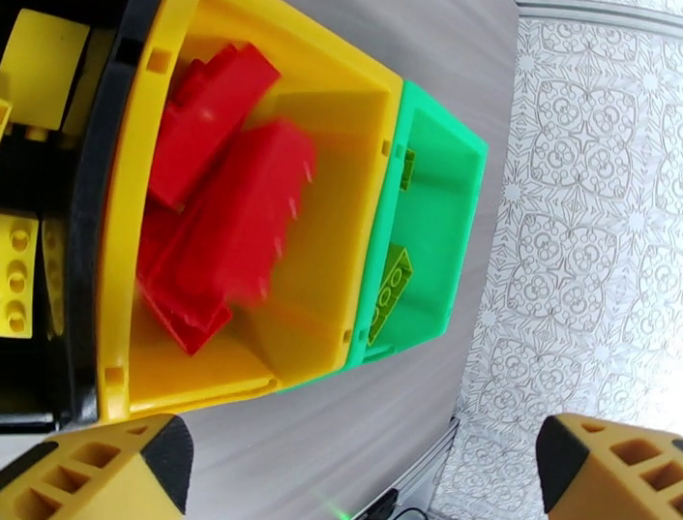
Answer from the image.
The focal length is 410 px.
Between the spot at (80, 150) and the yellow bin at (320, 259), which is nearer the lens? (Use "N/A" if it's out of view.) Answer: The spot at (80, 150)
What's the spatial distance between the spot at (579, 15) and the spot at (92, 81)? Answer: ~25.1 inches
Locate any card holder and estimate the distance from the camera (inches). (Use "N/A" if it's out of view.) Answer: N/A
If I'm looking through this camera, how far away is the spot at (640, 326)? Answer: ~19.2 inches
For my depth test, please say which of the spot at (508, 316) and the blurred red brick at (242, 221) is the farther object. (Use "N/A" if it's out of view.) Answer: The spot at (508, 316)
